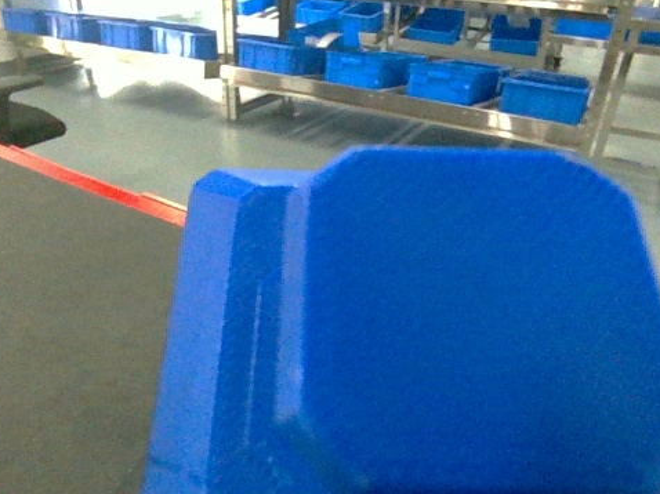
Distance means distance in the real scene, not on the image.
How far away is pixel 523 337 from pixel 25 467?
34.5 centimetres

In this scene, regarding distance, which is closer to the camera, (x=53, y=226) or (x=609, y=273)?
(x=609, y=273)

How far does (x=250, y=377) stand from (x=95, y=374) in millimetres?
363

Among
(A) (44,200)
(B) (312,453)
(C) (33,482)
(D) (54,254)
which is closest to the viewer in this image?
(B) (312,453)

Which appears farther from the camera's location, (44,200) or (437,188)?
(44,200)

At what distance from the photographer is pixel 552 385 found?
2.35 inches

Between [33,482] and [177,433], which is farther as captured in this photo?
[33,482]

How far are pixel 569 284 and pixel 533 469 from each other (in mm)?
21

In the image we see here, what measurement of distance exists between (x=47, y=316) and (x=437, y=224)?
452mm

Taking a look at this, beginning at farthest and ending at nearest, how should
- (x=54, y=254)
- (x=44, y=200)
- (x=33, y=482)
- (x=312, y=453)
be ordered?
(x=44, y=200) > (x=54, y=254) > (x=33, y=482) > (x=312, y=453)

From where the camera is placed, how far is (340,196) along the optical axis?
2.58 inches

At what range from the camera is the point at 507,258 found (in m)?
0.07

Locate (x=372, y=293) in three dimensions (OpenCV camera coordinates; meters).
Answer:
(0.005, 0.005, 0.062)

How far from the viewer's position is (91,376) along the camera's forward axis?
387 mm

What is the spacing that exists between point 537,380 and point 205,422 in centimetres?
3.8

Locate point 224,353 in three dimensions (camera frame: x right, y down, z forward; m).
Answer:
(-0.013, 0.013, 0.070)

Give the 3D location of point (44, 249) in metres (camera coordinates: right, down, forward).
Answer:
(-0.278, 0.002, 0.540)

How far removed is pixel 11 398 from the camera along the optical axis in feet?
1.20

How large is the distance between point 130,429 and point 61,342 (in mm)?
113

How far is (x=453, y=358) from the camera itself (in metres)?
0.06

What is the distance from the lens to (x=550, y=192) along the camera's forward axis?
68mm

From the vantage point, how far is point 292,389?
56 mm

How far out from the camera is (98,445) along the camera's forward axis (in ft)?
1.10
